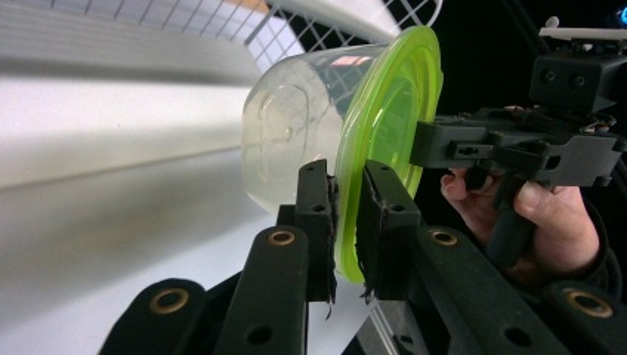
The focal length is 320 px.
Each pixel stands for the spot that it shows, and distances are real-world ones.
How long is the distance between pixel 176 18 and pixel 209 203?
0.247 metres

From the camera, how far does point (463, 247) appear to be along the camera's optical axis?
0.067 meters

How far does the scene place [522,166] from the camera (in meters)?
0.173

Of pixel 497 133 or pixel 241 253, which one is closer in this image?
pixel 497 133

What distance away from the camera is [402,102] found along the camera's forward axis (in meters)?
0.161

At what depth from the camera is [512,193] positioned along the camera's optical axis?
7.68 inches

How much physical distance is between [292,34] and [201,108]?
0.349m

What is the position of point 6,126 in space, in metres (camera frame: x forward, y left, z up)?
(0.212, 0.205, 0.034)

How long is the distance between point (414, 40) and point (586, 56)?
0.145 meters

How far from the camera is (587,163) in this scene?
0.587ft

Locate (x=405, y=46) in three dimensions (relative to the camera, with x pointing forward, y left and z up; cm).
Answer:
(11.6, -3.4, 4.8)

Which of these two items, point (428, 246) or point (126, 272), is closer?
point (428, 246)

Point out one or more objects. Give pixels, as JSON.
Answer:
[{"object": "tub", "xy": [296, 133]}]

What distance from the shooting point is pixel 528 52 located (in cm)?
95.5

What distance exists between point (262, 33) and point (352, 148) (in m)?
0.503

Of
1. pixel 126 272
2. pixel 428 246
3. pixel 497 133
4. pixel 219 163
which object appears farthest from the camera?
pixel 219 163

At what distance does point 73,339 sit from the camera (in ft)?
0.649

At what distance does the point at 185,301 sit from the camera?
0.055m
